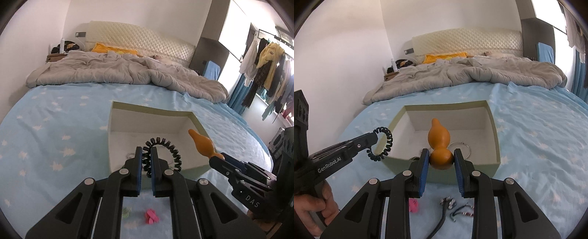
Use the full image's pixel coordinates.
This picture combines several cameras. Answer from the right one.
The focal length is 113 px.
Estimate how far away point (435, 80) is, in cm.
63.7
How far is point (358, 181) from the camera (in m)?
0.249
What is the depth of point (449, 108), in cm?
29.2
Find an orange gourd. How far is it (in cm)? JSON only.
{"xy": [439, 139], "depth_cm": 12.9}
